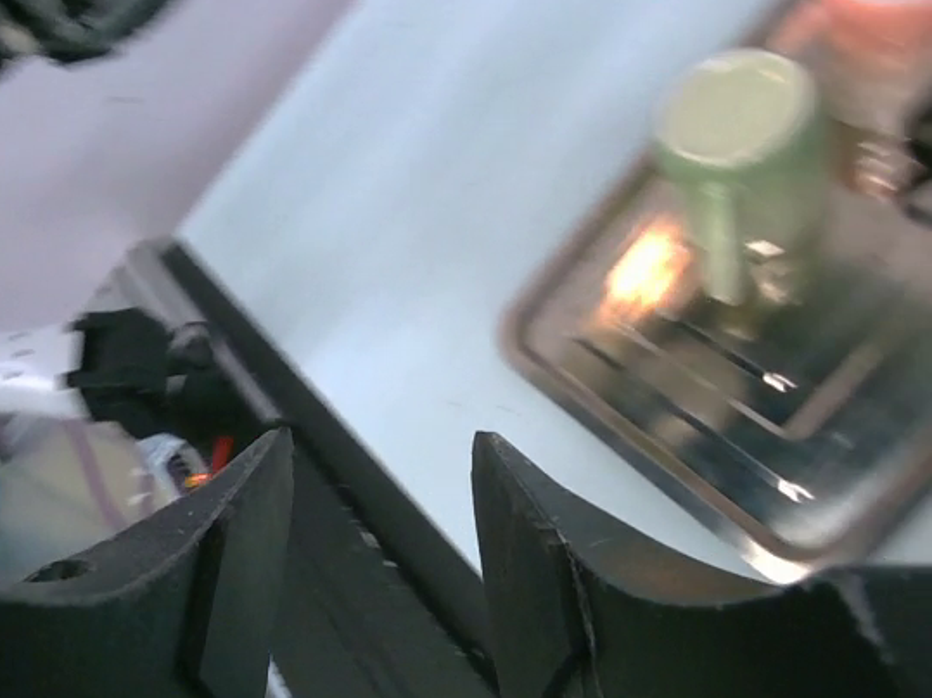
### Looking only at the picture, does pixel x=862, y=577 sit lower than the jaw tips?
Yes.

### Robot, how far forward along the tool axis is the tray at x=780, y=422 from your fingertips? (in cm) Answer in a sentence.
The axial distance from the jaws to the tray at x=780, y=422 is 12.4 centimetres.

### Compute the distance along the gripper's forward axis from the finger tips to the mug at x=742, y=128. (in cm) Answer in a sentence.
Looking down the gripper's axis, the fingertips are behind the mug at x=742, y=128 by 22.7 centimetres.

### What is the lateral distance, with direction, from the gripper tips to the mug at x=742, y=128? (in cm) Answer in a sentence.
Measured left/right from the fingertips, the mug at x=742, y=128 sits 18.2 centimetres to the right.

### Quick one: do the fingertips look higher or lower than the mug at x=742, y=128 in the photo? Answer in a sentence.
In the photo, the fingertips appear lower than the mug at x=742, y=128.

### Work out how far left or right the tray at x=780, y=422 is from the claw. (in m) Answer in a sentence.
For the fingers to line up with the tray at x=780, y=422, the hand should shift 0.214 metres to the right.

